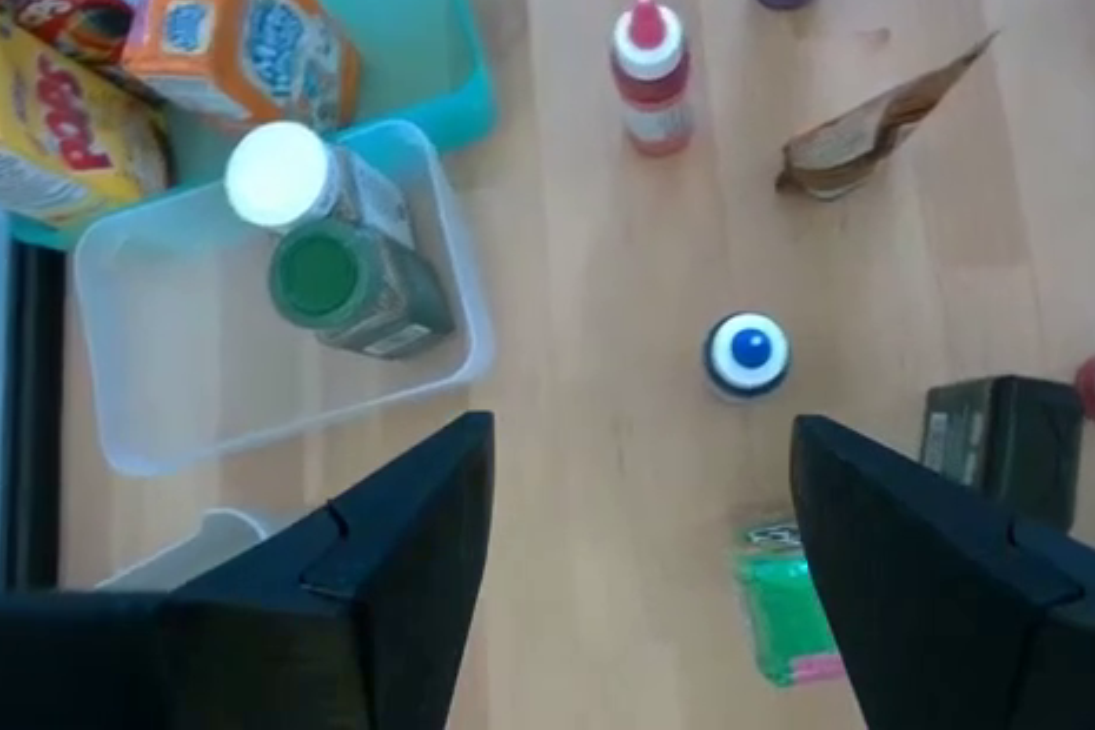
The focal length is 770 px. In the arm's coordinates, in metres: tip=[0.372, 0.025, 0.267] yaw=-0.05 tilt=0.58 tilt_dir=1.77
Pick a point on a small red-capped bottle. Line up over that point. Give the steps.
Small red-capped bottle: at (648, 50)
Spot straight below the gripper: (682, 466)
Offset right in the picture: about -0.006 m
Offset up in the picture: about 0.164 m
Picture right, in the arm's axes = (cos(yaw), sin(yaw)) = (cos(-0.05), sin(-0.05)) = (0.999, -0.050)
Picture up, in the arm's axes = (-sin(yaw), cos(yaw)) = (0.050, 0.999)
Move = offset right * picture right + offset up * picture up = -0.006 * (0.999, -0.050) + 0.164 * (0.050, 0.999) = (0.002, 0.164) m
Goal = tip + move = (0.372, 0.025) + (0.002, 0.164) = (0.374, 0.189) m
Distance to move = sqrt(0.002^2 + 0.164^2) = 0.164 m
Already lined up (within 0.02 m)? 0.164 >= 0.02, so no
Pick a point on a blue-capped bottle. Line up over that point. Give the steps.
Blue-capped bottle: at (747, 354)
Spot straight below the gripper: (682, 466)
Offset right in the picture: about 0.027 m
Offset up in the picture: about 0.039 m
Picture right, in the arm's axes = (cos(yaw), sin(yaw)) = (cos(-0.05), sin(-0.05)) = (0.999, -0.050)
Picture up, in the arm's axes = (-sin(yaw), cos(yaw)) = (0.050, 0.999)
Move = offset right * picture right + offset up * picture up = 0.027 * (0.999, -0.050) + 0.039 * (0.050, 0.999) = (0.029, 0.038) m
Goal = tip + move = (0.372, 0.025) + (0.029, 0.038) = (0.401, 0.063) m
Distance to move = sqrt(0.029^2 + 0.038^2) = 0.048 m
Already lined up (within 0.02 m)? 0.048 >= 0.02, so no
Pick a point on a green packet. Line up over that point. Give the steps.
Green packet: at (780, 604)
Spot straight below the gripper: (682, 466)
Offset right in the picture: about 0.032 m
Offset up in the picture: about -0.044 m
Picture right, in the arm's axes = (cos(yaw), sin(yaw)) = (cos(-0.05), sin(-0.05)) = (0.999, -0.050)
Picture up, in the arm's axes = (-sin(yaw), cos(yaw)) = (0.050, 0.999)
Move = offset right * picture right + offset up * picture up = 0.032 * (0.999, -0.050) + (-0.044) * (0.050, 0.999) = (0.030, -0.046) m
Goal = tip + move = (0.372, 0.025) + (0.030, -0.046) = (0.402, -0.021) m
Distance to move = sqrt(0.030^2 + (-0.046)^2) = 0.055 m
Already lined up (within 0.02 m)? 0.055 >= 0.02, so no
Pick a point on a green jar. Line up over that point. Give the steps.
Green jar: at (356, 290)
Spot straight below the gripper: (682, 466)
Offset right in the picture: about -0.123 m
Offset up in the picture: about 0.068 m
Picture right, in the arm's axes = (cos(yaw), sin(yaw)) = (cos(-0.05), sin(-0.05)) = (0.999, -0.050)
Picture up, in the arm's axes = (-sin(yaw), cos(yaw)) = (0.050, 0.999)
Move = offset right * picture right + offset up * picture up = -0.123 * (0.999, -0.050) + 0.068 * (0.050, 0.999) = (-0.119, 0.074) m
Goal = tip + move = (0.372, 0.025) + (-0.119, 0.074) = (0.253, 0.099) m
Distance to move = sqrt((-0.119)^2 + 0.074^2) = 0.140 m
Already lined up (within 0.02 m)? 0.140 >= 0.02, so no
